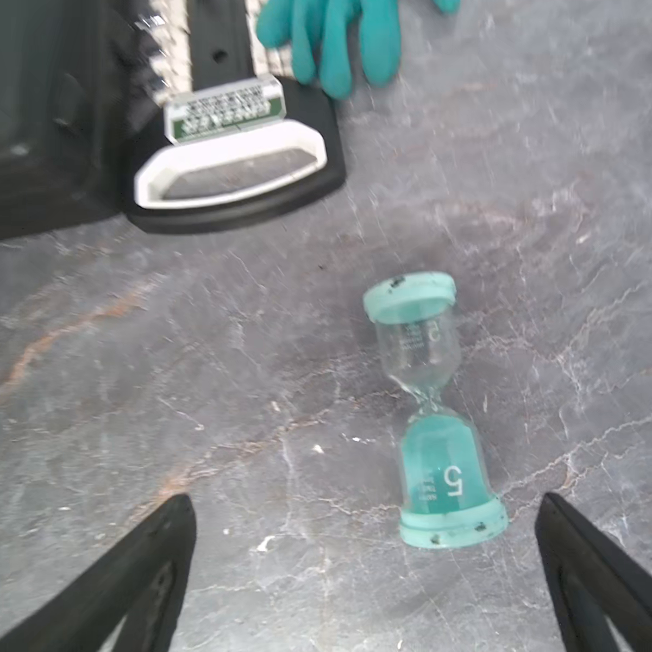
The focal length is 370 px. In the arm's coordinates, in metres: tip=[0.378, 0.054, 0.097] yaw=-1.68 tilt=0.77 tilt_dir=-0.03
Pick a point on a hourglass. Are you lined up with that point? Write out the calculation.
Hourglass: pixel (430, 412)
Spot straight below the gripper: (384, 485)
Gap right in the picture: about 0.021 m
Gap up in the picture: about 0.030 m
Picture right, in the arm's axes = (cos(yaw), sin(yaw)) = (cos(-1.68), sin(-1.68)) = (-0.109, -0.994)
Picture up, in the arm's axes = (-sin(yaw), cos(yaw)) = (0.994, -0.109)
Move = gap right * picture right + gap up * picture up = 0.021 * (-0.109, -0.994) + 0.030 * (0.994, -0.109) = (0.028, -0.024) m
Goal = tip + move = (0.378, 0.054) + (0.028, -0.024) = (0.406, 0.030) m
Distance to move = sqrt(0.028^2 + (-0.024)^2) = 0.037 m
Lined up (within 0.02 m)? 0.037 >= 0.02, so no
